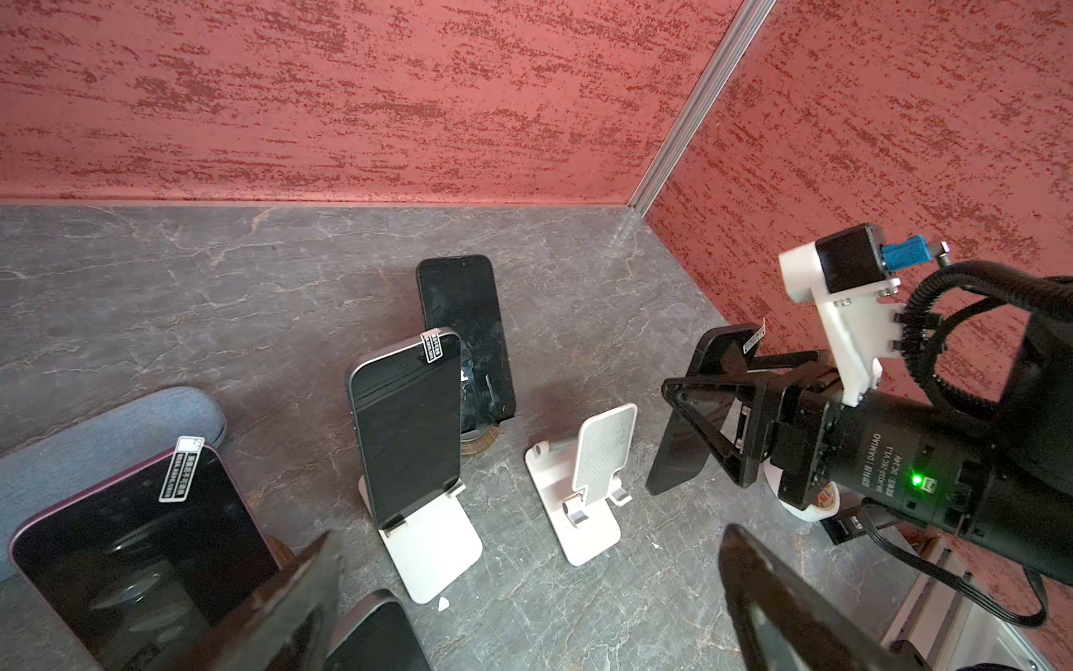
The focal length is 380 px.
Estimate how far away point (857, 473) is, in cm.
20.6
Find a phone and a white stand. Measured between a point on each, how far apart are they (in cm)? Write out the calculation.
Phone: pixel (404, 390), depth: about 23.0 cm
White stand: pixel (433, 546), depth: about 31.6 cm
Difference across the image: about 13.4 cm
Depth difference = 31.6 - 23.0 = 8.6 cm
Total distance = sqrt(difference across the image^2 + depth difference^2) = sqrt(13.4^2 + 8.6^2) = 15.9 cm
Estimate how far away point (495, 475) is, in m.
0.38
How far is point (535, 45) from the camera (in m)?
0.51
